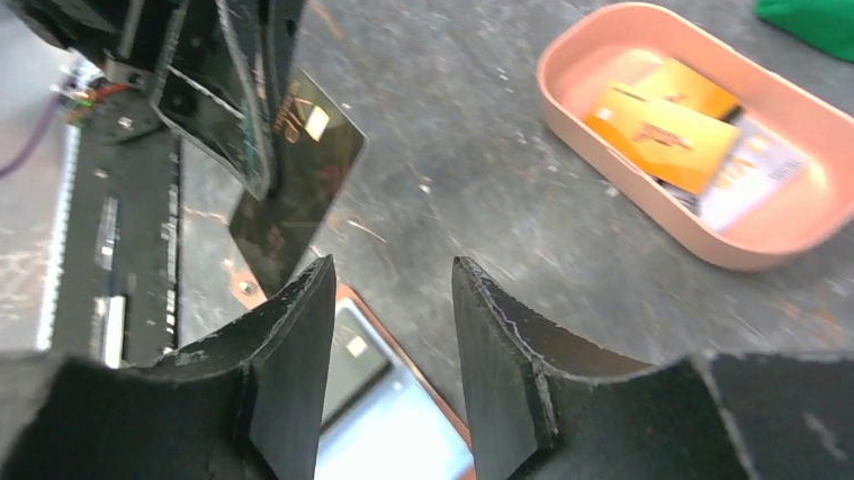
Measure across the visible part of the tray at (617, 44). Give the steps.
Physical span ≈ 19.2 cm
Edges: (545, 52), (842, 226)
Span in pixels = √((842 − 545)² + (226 − 52)²) = 344 px
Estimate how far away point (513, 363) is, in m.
0.070
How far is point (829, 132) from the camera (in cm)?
27.2
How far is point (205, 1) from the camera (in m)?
0.212
